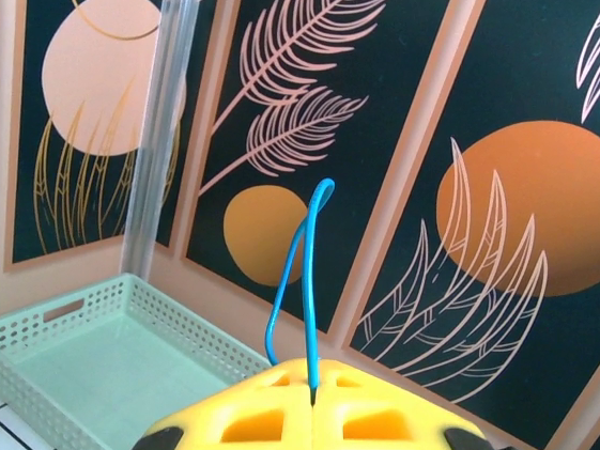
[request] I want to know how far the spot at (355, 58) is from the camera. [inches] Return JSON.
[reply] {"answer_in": 23.4}
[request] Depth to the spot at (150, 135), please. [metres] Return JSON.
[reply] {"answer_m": 0.755}
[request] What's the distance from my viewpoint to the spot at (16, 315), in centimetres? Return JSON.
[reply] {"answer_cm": 57.8}
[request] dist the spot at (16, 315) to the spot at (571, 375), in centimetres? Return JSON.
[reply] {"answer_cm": 75.3}
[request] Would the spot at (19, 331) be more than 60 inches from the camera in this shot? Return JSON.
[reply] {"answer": false}
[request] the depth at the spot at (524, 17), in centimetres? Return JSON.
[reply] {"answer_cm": 49.5}
